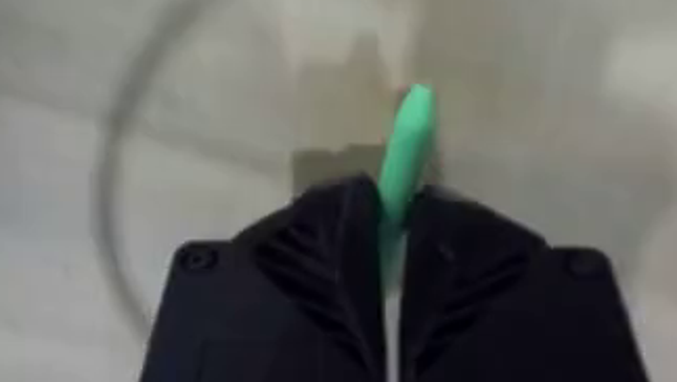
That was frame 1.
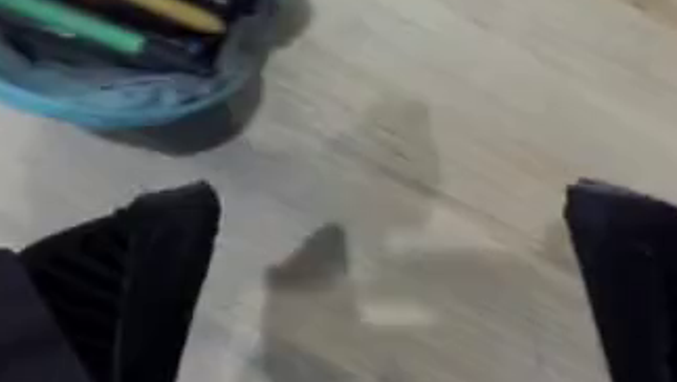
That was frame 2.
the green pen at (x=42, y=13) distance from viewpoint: 35.9cm
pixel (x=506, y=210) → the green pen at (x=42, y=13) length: 23.9cm
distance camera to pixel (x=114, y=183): 39.0cm
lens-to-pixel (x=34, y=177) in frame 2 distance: 39.2cm
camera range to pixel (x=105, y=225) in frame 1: 24.6cm
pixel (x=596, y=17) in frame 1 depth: 22.3cm
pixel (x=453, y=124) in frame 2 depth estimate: 38.2cm
